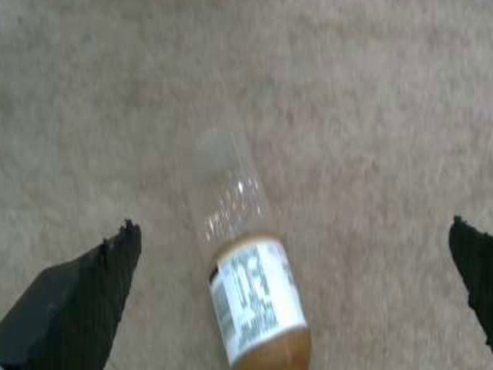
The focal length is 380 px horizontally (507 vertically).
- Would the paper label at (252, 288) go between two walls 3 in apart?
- Yep
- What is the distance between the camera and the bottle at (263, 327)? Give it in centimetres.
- It's roughly 22.4 cm from the lens.
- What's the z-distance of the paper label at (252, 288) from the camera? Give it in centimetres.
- Roughly 23.0 cm from the viewpoint.
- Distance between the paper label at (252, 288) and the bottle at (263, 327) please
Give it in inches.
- Close to 0.7 in.
